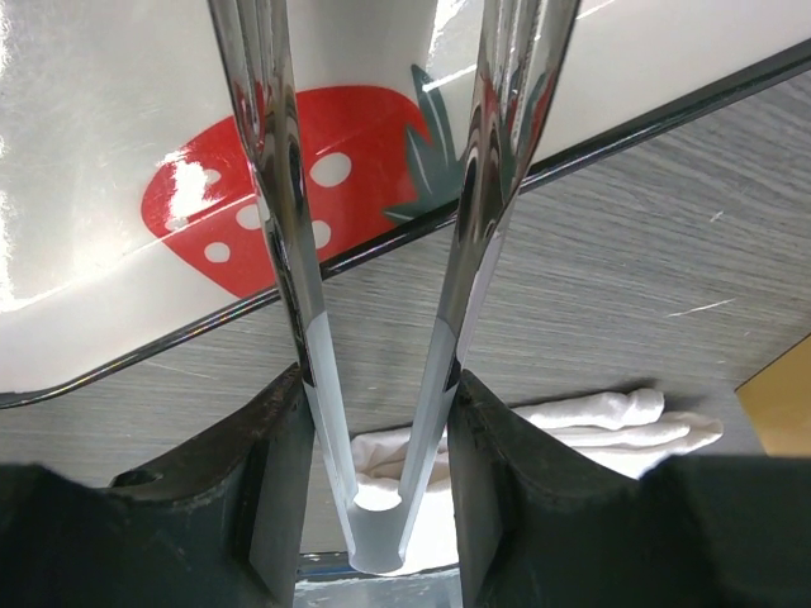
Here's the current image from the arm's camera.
Imagine arms parked at each side of the frame. Which arm, right or left, would need to stretch less to reach the white cloth seen at 612,424?
A. right B. left
-> A. right
Drag the white strawberry-print tray seen at 56,227 horizontally toward the nearest side edge of the frame. Which of its sides is at the front, left or right?
A. right B. left
-> B. left
